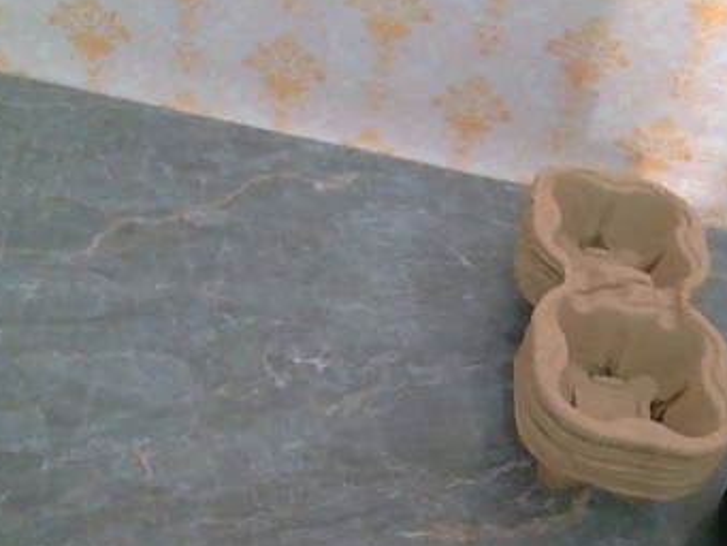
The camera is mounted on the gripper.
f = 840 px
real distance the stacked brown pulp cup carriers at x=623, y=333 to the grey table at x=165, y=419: 24.5 cm.
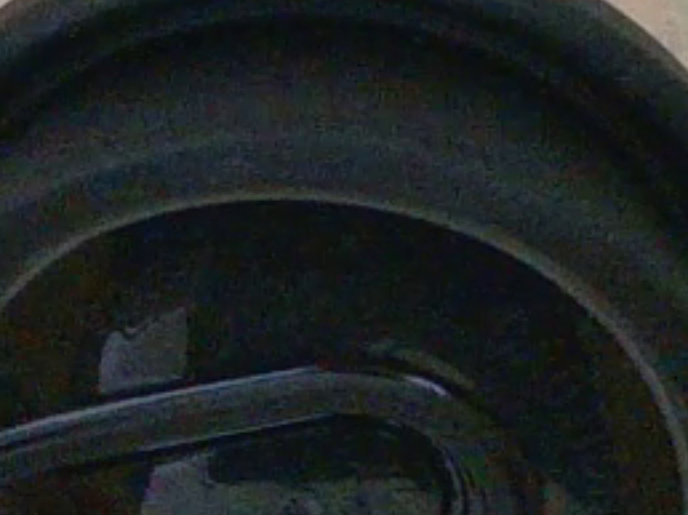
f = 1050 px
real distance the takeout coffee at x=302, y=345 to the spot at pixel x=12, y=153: 2.8 cm.
